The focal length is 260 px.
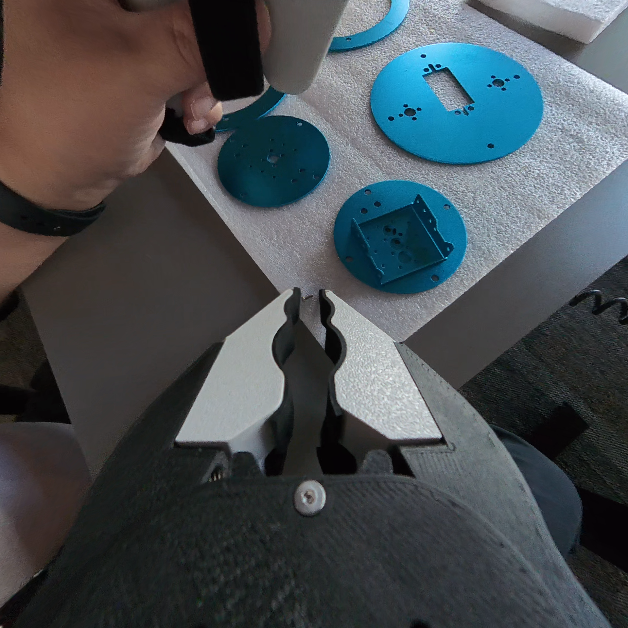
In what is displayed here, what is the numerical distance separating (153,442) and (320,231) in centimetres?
14.1

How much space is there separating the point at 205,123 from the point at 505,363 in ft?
3.126

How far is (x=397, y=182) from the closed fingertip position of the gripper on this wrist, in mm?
96

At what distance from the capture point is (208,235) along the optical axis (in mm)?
177

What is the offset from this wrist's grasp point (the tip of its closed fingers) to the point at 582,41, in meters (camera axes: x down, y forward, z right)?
(-0.200, 0.053, 0.211)

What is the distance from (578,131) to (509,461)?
240mm

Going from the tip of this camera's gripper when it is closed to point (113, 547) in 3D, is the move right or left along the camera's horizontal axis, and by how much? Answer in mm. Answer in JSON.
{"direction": "left", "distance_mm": 32}

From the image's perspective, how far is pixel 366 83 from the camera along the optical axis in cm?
20.5

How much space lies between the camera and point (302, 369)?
0.485ft

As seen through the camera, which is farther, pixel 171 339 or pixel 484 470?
pixel 171 339

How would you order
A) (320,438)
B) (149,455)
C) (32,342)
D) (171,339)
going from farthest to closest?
(32,342), (171,339), (320,438), (149,455)

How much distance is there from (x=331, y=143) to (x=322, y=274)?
0.104 meters

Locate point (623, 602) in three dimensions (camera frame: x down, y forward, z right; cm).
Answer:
(70.0, 63.9, 75.1)

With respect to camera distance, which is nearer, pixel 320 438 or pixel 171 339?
pixel 320 438

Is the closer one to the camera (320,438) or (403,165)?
(320,438)

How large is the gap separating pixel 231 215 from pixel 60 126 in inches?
3.31

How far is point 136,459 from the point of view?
6.0 cm

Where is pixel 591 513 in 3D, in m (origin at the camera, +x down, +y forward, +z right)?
(0.338, 0.448, 0.471)

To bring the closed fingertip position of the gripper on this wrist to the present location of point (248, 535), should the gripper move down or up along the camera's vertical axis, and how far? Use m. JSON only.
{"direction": "down", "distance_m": 0.051}

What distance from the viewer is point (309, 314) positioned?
154 millimetres

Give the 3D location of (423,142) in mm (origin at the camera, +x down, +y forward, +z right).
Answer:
(-119, 183, 76)

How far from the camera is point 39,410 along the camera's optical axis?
0.957ft

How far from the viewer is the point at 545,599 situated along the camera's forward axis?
39 mm

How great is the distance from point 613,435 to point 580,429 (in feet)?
0.327

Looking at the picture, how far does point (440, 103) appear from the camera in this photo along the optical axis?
0.192m

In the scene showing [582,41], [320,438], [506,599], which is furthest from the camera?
[582,41]

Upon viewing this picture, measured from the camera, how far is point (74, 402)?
0.492ft
